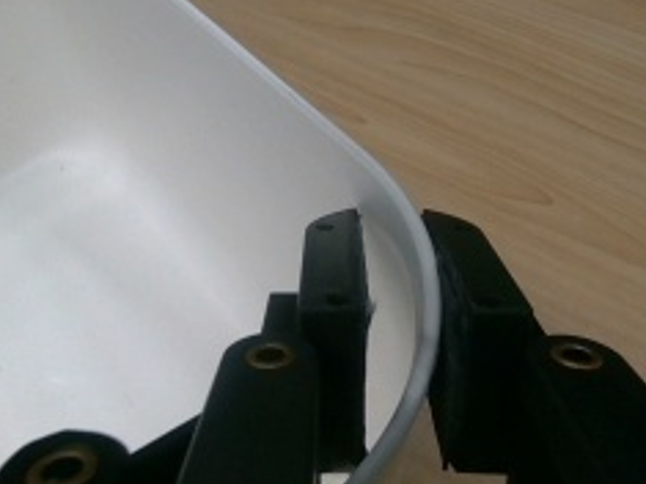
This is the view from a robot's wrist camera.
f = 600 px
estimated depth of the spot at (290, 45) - 33.9 centimeters.
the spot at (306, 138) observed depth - 13.5 centimeters.
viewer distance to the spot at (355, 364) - 7.9 centimeters.
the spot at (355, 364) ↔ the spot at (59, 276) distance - 21.3 centimeters.
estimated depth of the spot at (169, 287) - 24.6 centimeters.
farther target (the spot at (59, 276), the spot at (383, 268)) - The spot at (59, 276).
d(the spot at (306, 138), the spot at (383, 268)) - 3.4 centimeters.
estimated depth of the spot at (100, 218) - 26.9 centimeters.
